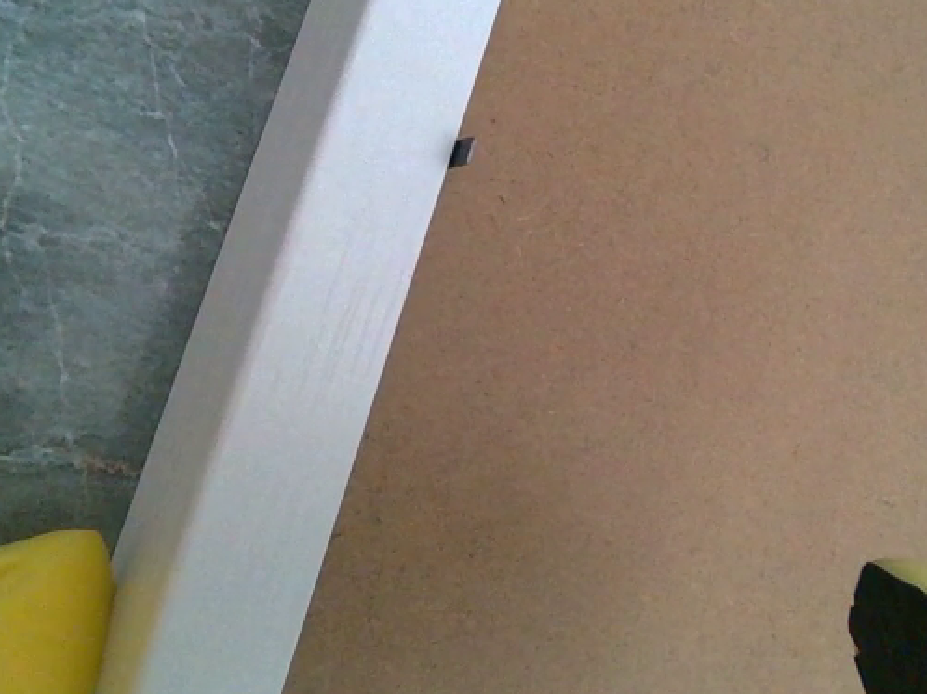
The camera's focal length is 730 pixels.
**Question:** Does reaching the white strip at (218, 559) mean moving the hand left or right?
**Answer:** left

